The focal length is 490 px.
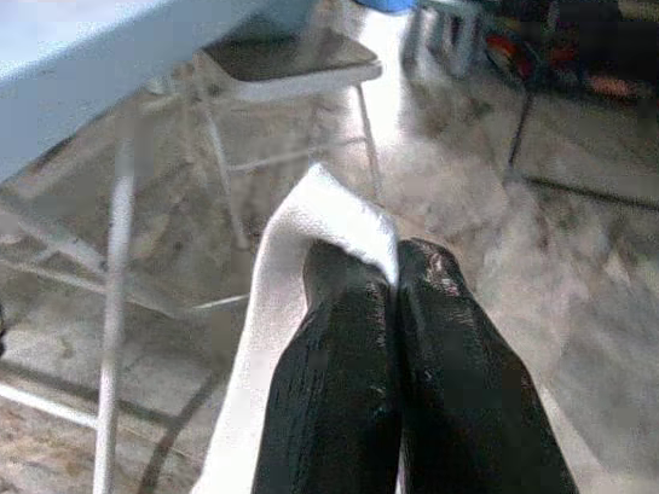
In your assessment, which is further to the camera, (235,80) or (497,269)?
(497,269)

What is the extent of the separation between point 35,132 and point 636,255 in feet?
4.285

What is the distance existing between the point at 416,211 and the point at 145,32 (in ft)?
3.336

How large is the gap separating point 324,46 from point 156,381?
2.407ft

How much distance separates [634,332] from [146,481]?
0.955 m

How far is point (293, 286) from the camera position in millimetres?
101

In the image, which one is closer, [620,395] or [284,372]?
[284,372]

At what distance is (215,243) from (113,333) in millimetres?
478

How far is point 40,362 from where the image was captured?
0.883m

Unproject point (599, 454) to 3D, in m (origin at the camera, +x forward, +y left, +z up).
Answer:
(0.806, -0.448, -0.346)

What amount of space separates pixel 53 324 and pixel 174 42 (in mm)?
811

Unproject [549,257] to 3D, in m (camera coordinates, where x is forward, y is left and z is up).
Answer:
(1.150, -0.522, -0.027)

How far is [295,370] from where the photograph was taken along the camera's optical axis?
65 mm

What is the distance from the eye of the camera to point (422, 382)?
2.41 inches

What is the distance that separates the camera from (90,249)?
583 millimetres

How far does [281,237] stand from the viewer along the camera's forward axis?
97mm

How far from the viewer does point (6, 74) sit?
20.5 centimetres

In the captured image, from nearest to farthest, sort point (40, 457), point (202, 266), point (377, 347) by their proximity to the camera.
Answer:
point (377, 347) < point (40, 457) < point (202, 266)

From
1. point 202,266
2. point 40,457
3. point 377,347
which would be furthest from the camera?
point 202,266

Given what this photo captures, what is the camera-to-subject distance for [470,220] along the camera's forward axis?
1.230 meters

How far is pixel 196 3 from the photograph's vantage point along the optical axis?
12.46 inches

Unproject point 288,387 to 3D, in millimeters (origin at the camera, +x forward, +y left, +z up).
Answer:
(64, 5, -18)

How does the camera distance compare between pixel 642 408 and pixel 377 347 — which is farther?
pixel 642 408
